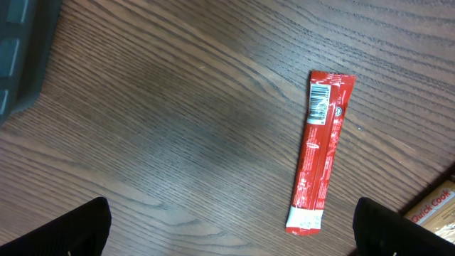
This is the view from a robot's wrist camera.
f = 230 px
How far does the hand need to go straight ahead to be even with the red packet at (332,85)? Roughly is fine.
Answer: 4 inches
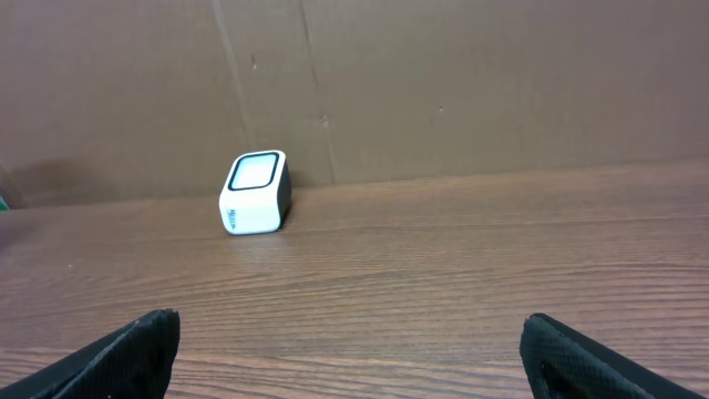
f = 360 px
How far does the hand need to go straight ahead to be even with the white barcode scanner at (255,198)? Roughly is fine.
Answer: 15 inches
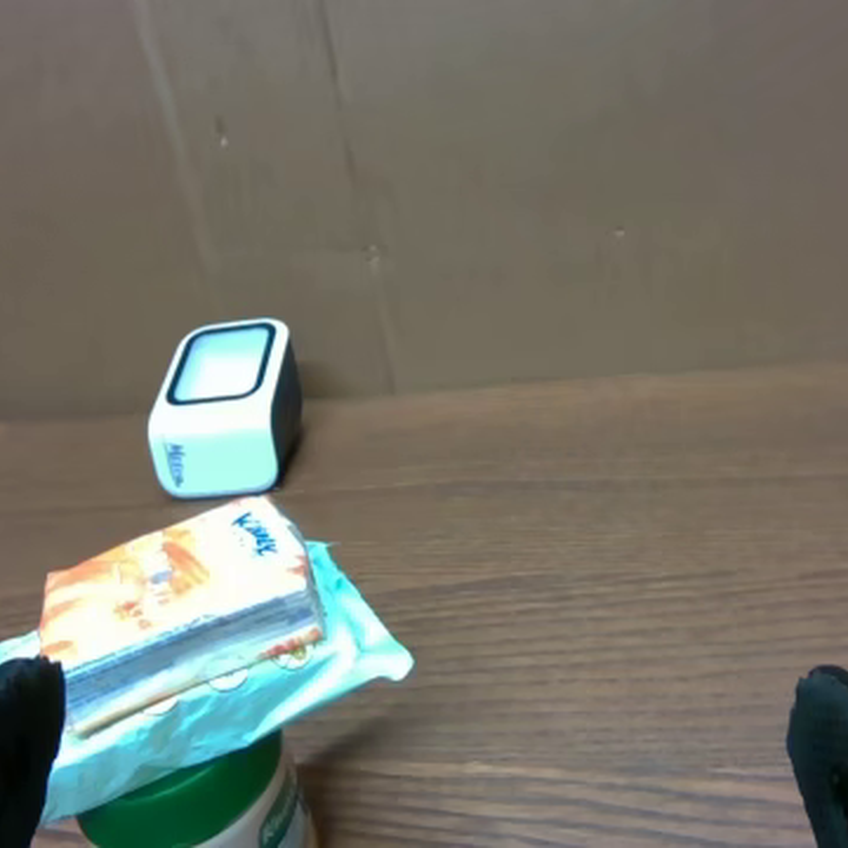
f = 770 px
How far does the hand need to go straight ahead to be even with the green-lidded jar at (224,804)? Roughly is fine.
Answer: 3 inches
